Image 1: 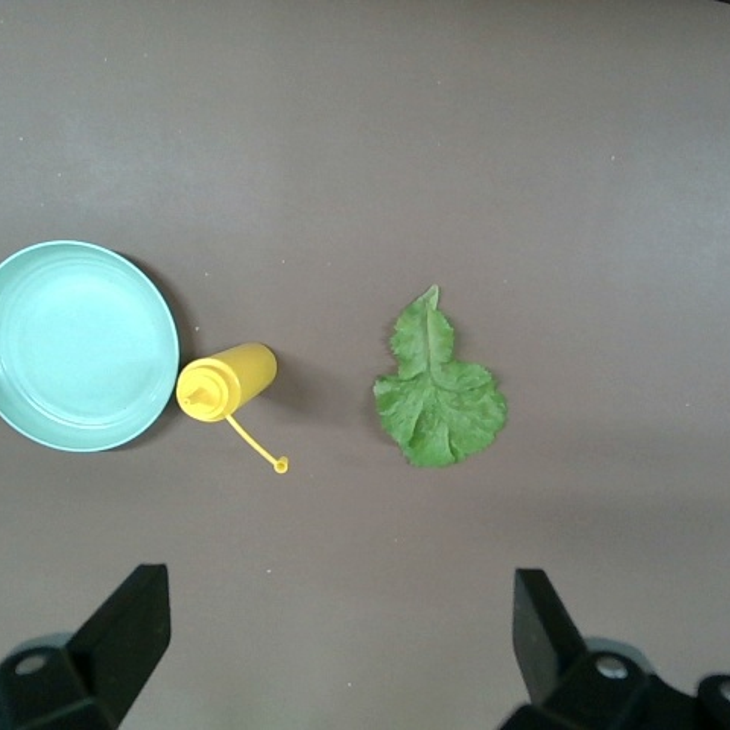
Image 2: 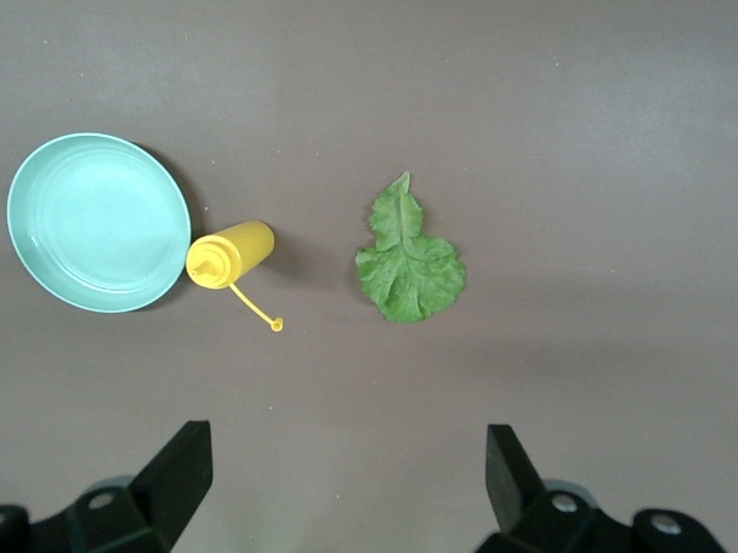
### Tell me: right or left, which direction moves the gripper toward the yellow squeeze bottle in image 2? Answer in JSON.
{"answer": "left"}

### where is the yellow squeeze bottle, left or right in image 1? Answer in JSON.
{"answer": "left"}

